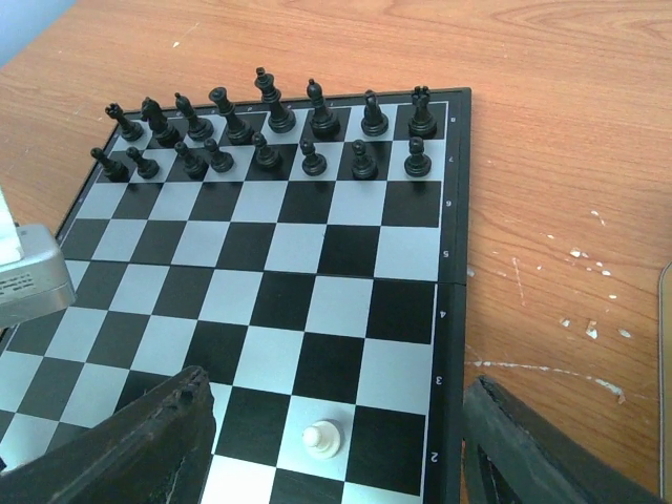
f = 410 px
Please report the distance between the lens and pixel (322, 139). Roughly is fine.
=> Pixel (322, 139) has a depth from the camera of 0.27 m.
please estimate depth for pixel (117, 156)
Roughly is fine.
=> Pixel (117, 156) is at a depth of 0.32 m.
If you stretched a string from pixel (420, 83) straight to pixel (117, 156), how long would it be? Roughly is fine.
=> Pixel (420, 83) and pixel (117, 156) sit about 0.24 m from each other.
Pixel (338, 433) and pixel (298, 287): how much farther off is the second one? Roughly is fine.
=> The depth gap between pixel (338, 433) and the farther pixel (298, 287) is 0.04 m.
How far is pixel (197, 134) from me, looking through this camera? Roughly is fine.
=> Pixel (197, 134) has a depth from the camera of 0.30 m.
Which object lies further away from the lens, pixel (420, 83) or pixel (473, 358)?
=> Of pixel (420, 83) and pixel (473, 358), the one with the larger depth is pixel (420, 83).
